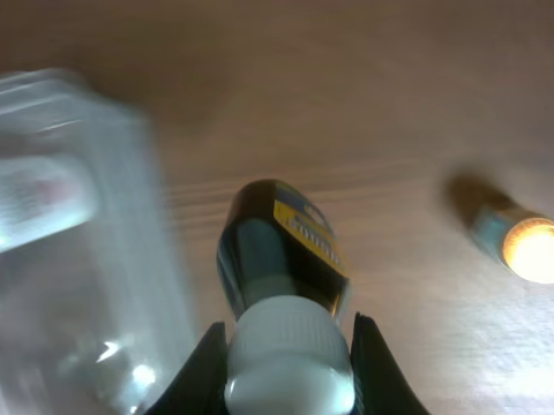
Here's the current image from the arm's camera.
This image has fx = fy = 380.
- Find the distance between the spot at 112,31 and the camera.
- about 29.9 cm
- What's the depth of the spot at 546,65 in this frame?
- about 26.3 cm
- Need depth of the spot at 493,187 from the camera.
- about 28.3 cm
- Depth of the spot at 59,188 from the viewer?
- about 29.0 cm
- Between the spot at 493,187 and the spot at 172,357, how far is it?
- about 31.1 cm
- need distance the spot at 59,188 to the spot at 546,65
- about 37.1 cm
